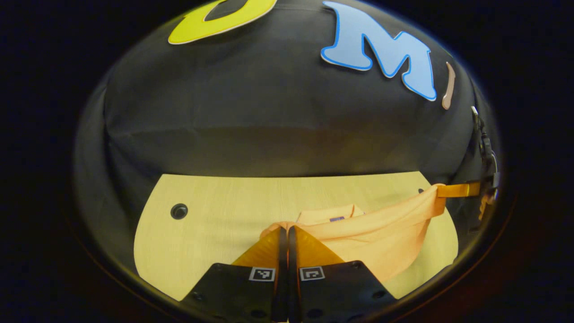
When the surface at column 287, row 166 and the surface at column 218, row 232 are compared by distance to the camera, the closer is the surface at column 218, row 232.
Comparing how far the surface at column 196, row 253 and the surface at column 202, row 215 are from the camera, the farther is the surface at column 202, row 215.
Between the surface at column 273, row 215 and the surface at column 329, row 85, the object deeper in the scene is the surface at column 273, row 215.
The surface at column 181, row 81 sits 8.8 inches from the camera.
The Euclidean distance from the surface at column 218, row 232 to the surface at column 273, row 215 measures 5.7 inches.
The surface at column 329, row 85 and the surface at column 287, row 166 are 10.6 inches apart.
